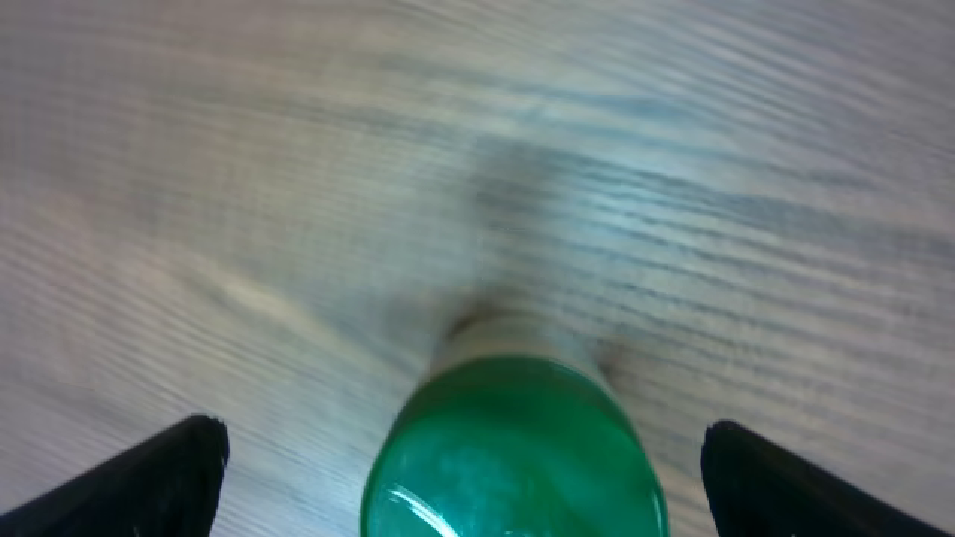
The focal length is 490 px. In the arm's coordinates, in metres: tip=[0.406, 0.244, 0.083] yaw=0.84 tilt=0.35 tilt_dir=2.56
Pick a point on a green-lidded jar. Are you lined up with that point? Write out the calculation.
Green-lidded jar: at (512, 460)
Where the gripper would land: (472, 444)
Error right in the image ≈ 0.008 m
Error up in the image ≈ 0.002 m
Image right, in the arm's axes = (cos(yaw), sin(yaw)) = (cos(0.84), sin(0.84)) = (0.667, 0.745)
Image up, in the arm's axes = (-sin(yaw), cos(yaw)) = (-0.745, 0.667)
Move = error right * image right + error up * image up = 0.008 * (0.667, 0.745) + 0.002 * (-0.745, 0.667) = (0.004, 0.007) m
New position = tip + move = (0.406, 0.244) + (0.004, 0.007) = (0.410, 0.251) m
Distance to move = sqrt(0.004^2 + 0.007^2) = 0.008 m
Lined up (within 0.02 m)? 0.008 < 0.02, so yes
